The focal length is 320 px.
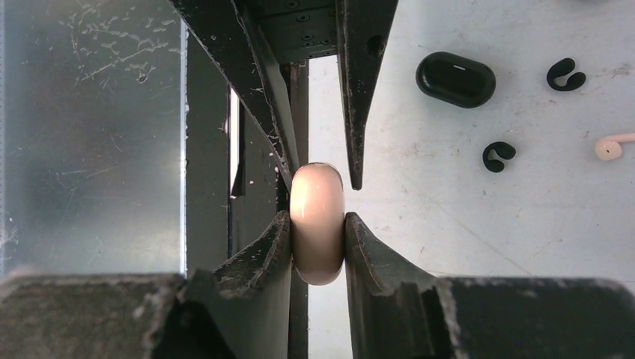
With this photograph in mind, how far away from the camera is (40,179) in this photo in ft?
1.53

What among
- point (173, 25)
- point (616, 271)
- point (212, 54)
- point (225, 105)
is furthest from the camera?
point (173, 25)

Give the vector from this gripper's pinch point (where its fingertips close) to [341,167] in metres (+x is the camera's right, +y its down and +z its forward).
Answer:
(0.023, -0.031, 0.178)

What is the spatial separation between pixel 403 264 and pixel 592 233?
26.6 centimetres

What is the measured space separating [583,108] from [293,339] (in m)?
0.35

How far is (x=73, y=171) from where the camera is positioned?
44.3 centimetres

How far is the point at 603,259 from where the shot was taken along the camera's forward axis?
0.26 m

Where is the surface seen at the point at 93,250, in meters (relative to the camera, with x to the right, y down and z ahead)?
(-0.306, 0.096, 0.430)

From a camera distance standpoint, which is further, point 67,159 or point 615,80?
point 67,159

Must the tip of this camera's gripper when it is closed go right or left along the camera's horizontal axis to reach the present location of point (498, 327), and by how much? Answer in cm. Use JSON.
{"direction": "right", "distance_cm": 1.8}

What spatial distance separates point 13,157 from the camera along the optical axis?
1.593ft

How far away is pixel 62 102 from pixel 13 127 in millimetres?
113

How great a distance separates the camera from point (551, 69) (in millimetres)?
262

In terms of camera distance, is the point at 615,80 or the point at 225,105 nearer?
the point at 615,80

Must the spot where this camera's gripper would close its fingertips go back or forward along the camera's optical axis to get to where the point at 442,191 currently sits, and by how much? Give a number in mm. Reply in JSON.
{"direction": "forward", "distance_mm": 147}

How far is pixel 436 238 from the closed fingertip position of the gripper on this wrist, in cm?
18.8

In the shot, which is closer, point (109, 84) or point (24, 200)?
point (109, 84)

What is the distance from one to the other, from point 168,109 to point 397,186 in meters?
0.29

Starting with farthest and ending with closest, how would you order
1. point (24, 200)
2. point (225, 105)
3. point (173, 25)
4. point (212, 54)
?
1. point (24, 200)
2. point (173, 25)
3. point (225, 105)
4. point (212, 54)

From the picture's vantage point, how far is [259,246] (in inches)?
3.97

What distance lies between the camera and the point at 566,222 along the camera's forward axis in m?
0.27

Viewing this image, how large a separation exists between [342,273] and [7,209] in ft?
1.74

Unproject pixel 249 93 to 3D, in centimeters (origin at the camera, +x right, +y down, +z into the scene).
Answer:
(-3.0, -3.7, 13.6)

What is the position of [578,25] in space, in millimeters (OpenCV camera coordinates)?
(213, -127, 263)

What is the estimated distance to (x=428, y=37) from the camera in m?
0.30

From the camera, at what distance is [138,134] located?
1.332ft

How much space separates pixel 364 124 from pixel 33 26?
585mm
